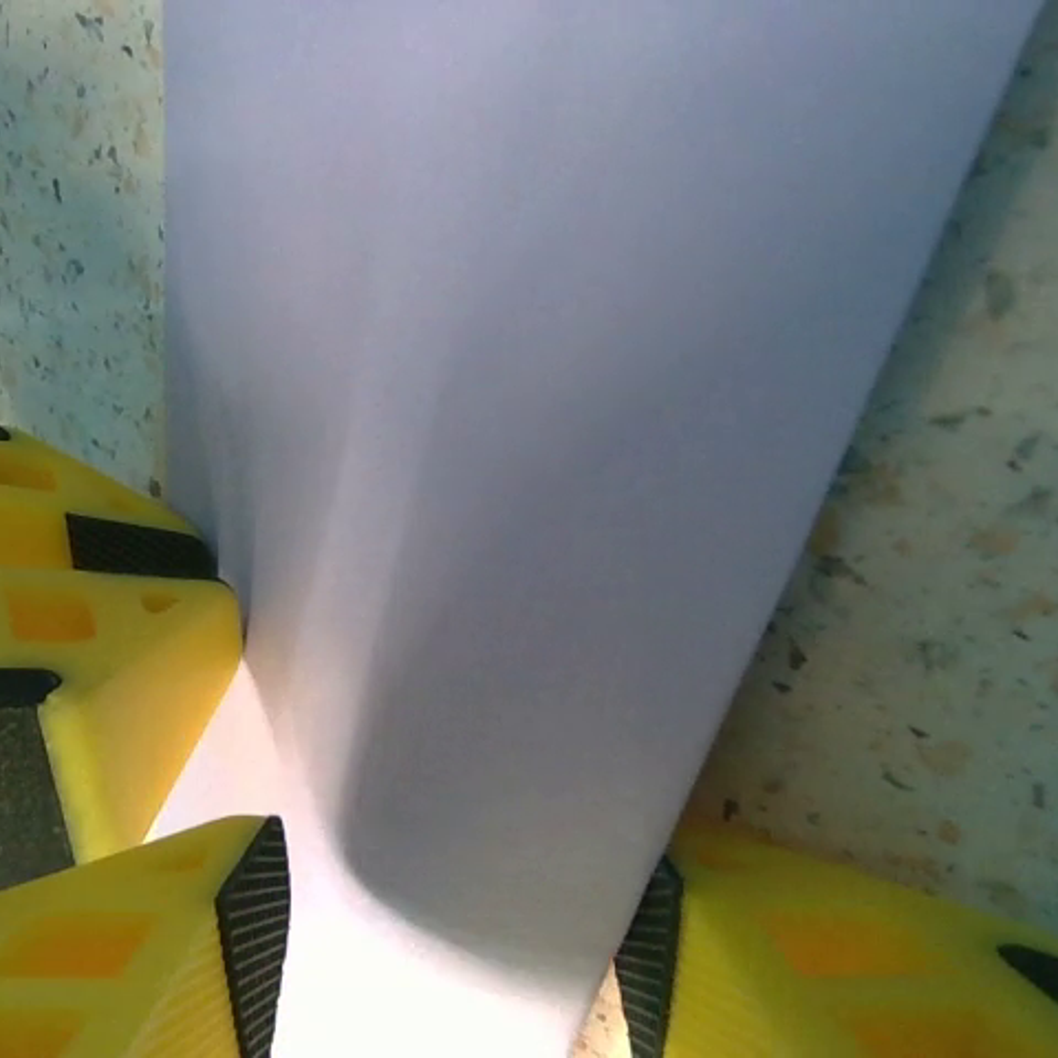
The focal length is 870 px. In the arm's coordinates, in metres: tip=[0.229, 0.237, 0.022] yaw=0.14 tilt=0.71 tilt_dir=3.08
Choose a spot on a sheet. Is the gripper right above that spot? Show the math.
Sheet: pixel (565, 331)
Going straight down, the gripper lands at: (481, 831)
Gap right in the image ≈ 0.007 m
Gap up in the image ≈ 0.055 m
Image right, in the arm's axes = (cos(yaw), sin(yaw)) = (cos(0.14), sin(0.14)) = (0.990, 0.140)
Image up, in the arm's axes = (-sin(yaw), cos(yaw)) = (-0.140, 0.990)
Move = gap right × image right + gap up × image up = 0.007 × (0.990, 0.140) + 0.055 × (-0.140, 0.990) = (-0.001, 0.055) m
New position = tip + move = (0.229, 0.237) + (-0.001, 0.055) = (0.228, 0.292) m
Distance to move = √((-0.001)² + 0.055²) = 0.055 m
Lined up (within 0.02 m)? 0.055 ≥ 0.02, so no
